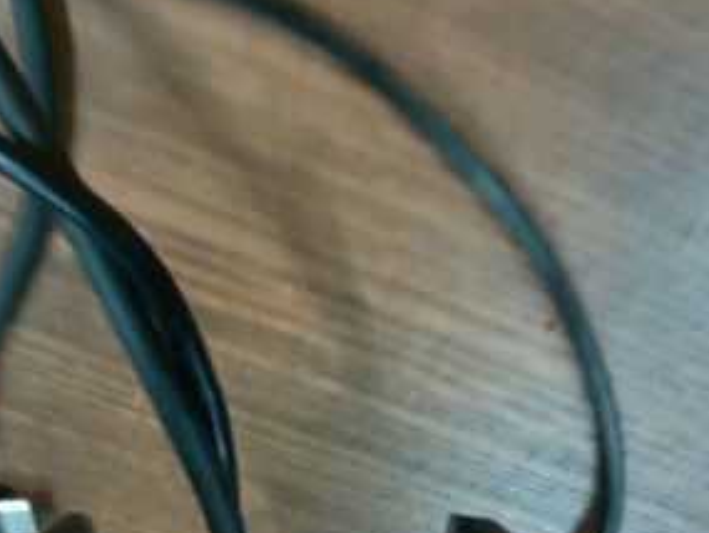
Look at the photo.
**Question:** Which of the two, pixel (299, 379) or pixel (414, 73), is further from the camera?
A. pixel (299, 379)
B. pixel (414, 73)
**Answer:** A

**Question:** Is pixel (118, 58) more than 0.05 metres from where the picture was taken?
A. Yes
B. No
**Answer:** A

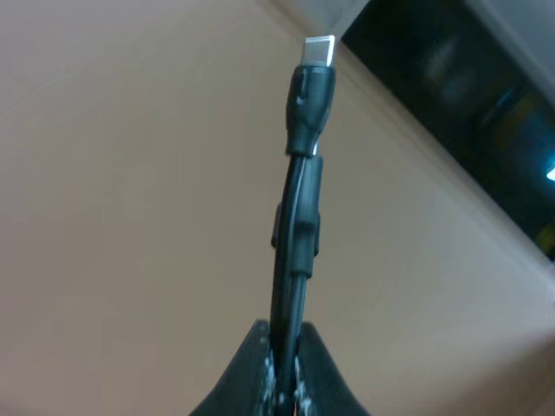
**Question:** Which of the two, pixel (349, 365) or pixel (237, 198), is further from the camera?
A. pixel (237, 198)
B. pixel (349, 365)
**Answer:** B

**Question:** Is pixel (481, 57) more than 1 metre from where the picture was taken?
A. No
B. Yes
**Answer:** B

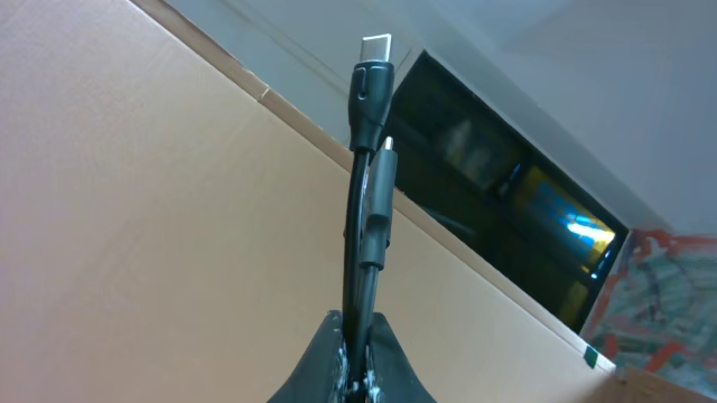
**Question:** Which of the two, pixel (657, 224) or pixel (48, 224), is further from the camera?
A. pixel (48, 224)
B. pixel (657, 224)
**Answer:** B

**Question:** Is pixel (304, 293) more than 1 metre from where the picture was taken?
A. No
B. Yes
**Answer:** A

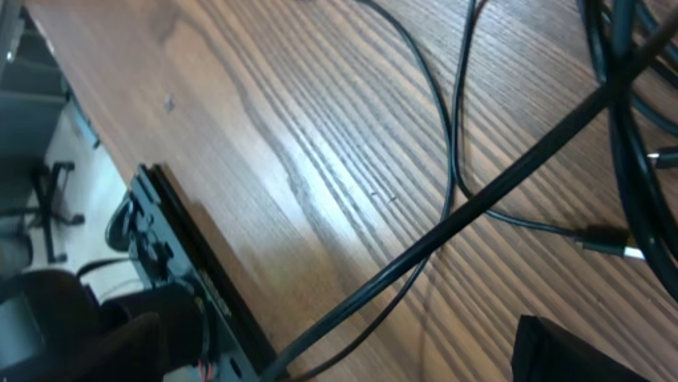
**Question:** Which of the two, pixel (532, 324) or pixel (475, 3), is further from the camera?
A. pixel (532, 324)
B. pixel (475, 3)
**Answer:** B

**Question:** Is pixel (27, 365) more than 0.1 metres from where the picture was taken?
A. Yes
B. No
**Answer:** A

